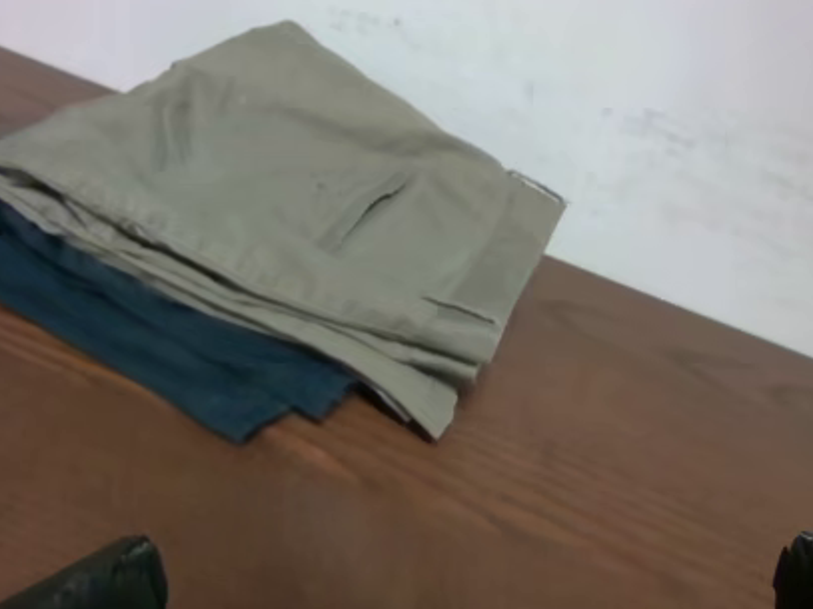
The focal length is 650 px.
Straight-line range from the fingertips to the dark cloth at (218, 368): 25.6 centimeters.
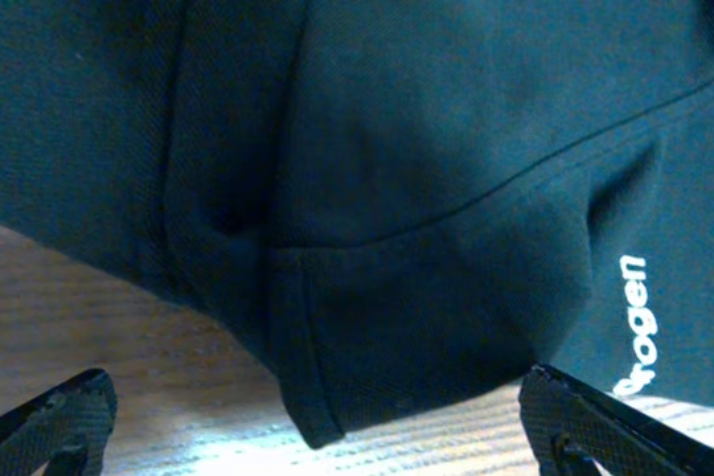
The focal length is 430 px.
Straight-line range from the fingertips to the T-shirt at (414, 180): 5.9 centimeters.
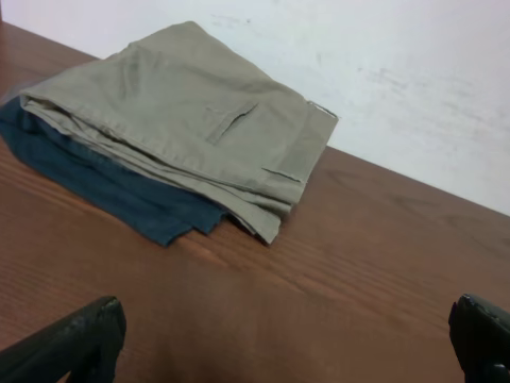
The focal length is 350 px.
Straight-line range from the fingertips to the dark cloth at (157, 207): 25.4 centimeters.
